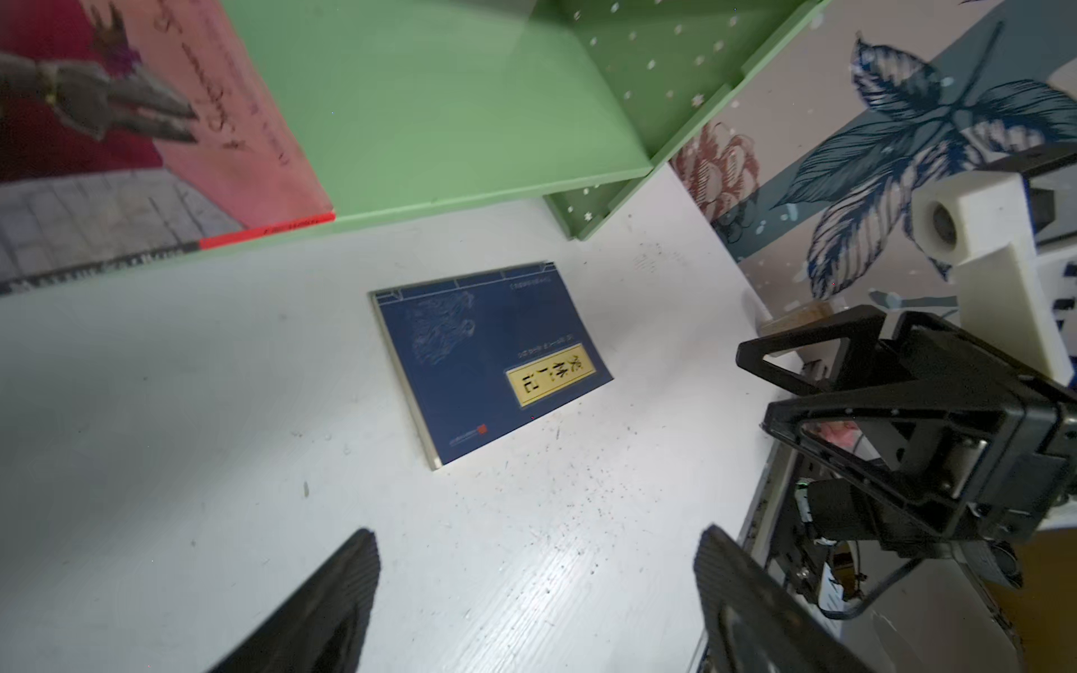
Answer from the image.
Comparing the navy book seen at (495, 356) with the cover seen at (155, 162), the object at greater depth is the navy book.
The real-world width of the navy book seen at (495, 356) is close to 13.0 centimetres.
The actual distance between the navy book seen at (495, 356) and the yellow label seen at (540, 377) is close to 4.4 centimetres.
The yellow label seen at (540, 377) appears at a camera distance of 33.1 centimetres.
